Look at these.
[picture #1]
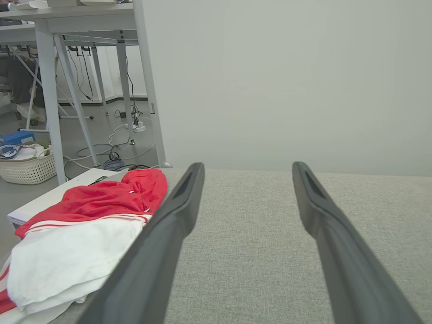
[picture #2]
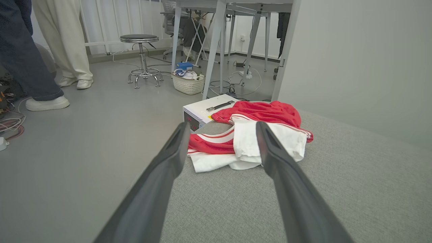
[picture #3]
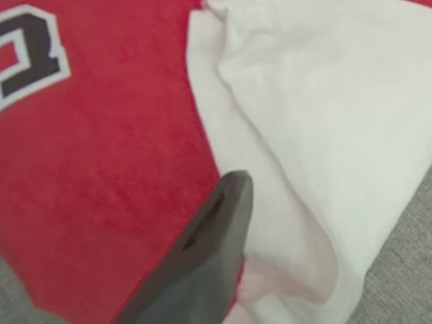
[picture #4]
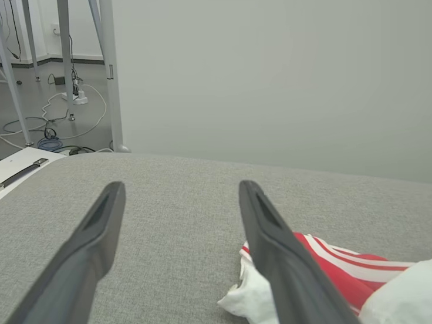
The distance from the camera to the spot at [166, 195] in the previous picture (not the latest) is 12.7 centimetres.
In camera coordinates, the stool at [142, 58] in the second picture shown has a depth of 151.8 centimetres.
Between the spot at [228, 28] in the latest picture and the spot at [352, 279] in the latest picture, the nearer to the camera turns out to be the spot at [352, 279] in the latest picture.
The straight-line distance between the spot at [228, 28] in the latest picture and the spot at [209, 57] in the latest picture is 6.7 centimetres.
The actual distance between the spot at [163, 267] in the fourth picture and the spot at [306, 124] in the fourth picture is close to 52.1 centimetres.
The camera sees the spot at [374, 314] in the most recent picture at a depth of 20.8 centimetres.
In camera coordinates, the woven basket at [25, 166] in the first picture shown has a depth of 116.1 centimetres.
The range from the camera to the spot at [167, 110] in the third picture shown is 13.0 centimetres.
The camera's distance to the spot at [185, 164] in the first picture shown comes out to 79.4 centimetres.
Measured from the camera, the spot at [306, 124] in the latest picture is 68.2 centimetres away.
